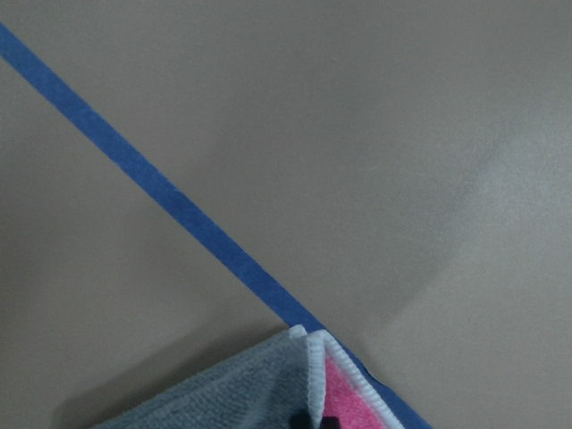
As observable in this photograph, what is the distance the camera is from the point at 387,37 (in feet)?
0.589

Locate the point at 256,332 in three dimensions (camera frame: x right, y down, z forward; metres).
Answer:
(-0.013, 0.049, 0.177)

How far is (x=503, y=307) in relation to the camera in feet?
0.595

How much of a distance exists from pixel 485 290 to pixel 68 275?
0.179 metres

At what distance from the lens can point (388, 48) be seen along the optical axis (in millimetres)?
180

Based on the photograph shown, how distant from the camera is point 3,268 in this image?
0.565 ft

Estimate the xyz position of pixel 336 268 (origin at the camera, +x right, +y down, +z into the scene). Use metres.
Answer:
(0.022, 0.022, 0.178)

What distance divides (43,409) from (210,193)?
11.4 cm

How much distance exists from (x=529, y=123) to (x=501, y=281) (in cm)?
7.0

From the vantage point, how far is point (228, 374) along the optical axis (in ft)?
0.562

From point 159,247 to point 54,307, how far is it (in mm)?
50

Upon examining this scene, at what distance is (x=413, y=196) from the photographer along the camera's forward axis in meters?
0.180

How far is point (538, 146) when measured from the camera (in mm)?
182

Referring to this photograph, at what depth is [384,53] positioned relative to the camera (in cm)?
18.0

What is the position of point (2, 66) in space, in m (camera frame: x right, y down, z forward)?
(-0.119, -0.063, 0.173)

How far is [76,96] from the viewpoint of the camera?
17.4 centimetres

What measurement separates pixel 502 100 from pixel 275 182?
0.348ft

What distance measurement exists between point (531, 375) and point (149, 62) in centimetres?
21.4
